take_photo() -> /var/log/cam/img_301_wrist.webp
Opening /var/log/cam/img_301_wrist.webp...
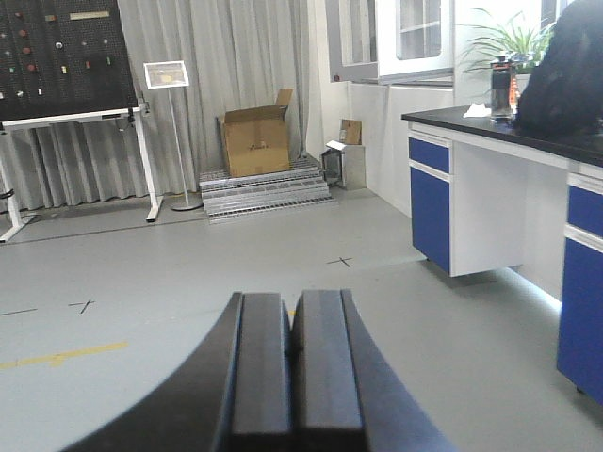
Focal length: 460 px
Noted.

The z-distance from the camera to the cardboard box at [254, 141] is 3.67 metres.
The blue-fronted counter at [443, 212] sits 2.03 metres from the camera.
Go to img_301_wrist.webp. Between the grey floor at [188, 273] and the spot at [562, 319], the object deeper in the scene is the grey floor at [188, 273].
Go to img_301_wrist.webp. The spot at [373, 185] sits 3.75 metres from the camera.
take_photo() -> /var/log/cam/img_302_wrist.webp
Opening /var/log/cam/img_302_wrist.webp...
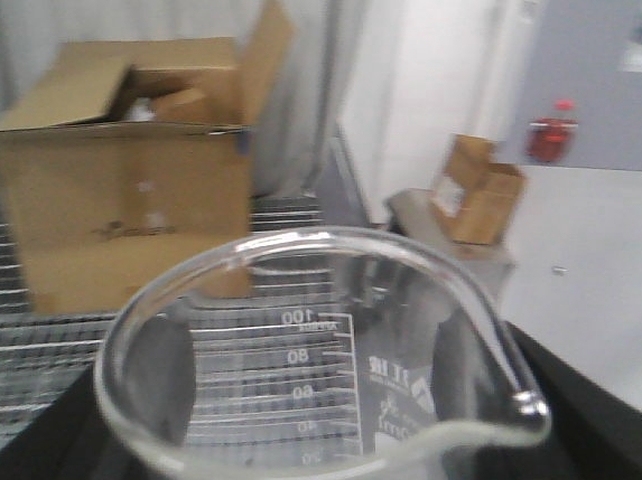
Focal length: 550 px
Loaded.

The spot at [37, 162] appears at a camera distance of 1.09 metres.
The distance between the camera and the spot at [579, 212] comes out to 1.14 metres.
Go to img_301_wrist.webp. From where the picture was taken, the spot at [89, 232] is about 3.43 metres away.
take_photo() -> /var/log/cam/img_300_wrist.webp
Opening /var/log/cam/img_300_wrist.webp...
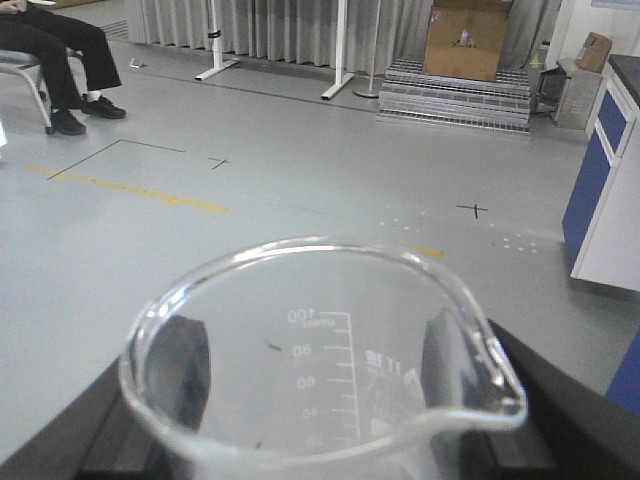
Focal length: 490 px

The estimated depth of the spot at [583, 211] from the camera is 1.78 metres.
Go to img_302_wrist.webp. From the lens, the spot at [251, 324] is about 0.13 metres away.
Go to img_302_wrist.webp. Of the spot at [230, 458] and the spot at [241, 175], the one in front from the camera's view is the spot at [230, 458].
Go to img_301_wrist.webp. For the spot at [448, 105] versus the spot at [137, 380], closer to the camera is the spot at [137, 380].
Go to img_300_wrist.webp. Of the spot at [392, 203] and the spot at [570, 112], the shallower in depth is the spot at [392, 203].
